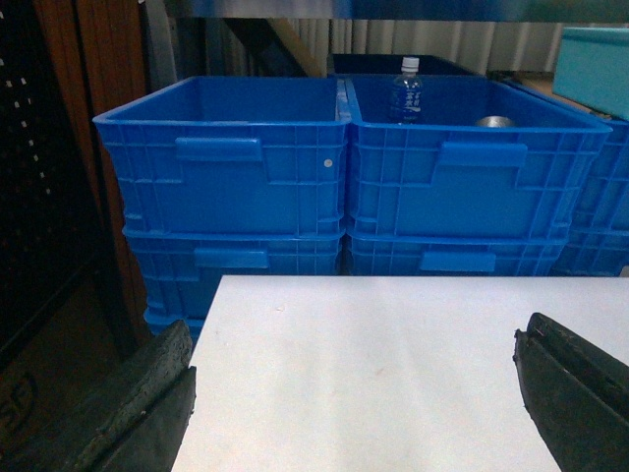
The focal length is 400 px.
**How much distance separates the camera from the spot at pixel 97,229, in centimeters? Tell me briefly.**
The distance from the camera to the spot at pixel 97,229 is 92.7 cm.

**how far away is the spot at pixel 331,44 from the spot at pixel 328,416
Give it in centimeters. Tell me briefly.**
Straight-line distance, the spot at pixel 328,416 to the spot at pixel 331,44: 182.0 cm.

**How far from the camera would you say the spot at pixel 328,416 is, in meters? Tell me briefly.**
The range from the camera to the spot at pixel 328,416 is 0.368 m.

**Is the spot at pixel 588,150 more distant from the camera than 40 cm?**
Yes.

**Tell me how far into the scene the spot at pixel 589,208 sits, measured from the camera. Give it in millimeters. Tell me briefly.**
From the lens, the spot at pixel 589,208 is about 567 mm away.

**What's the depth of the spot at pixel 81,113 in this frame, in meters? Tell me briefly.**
From where the picture was taken, the spot at pixel 81,113 is about 0.835 m away.

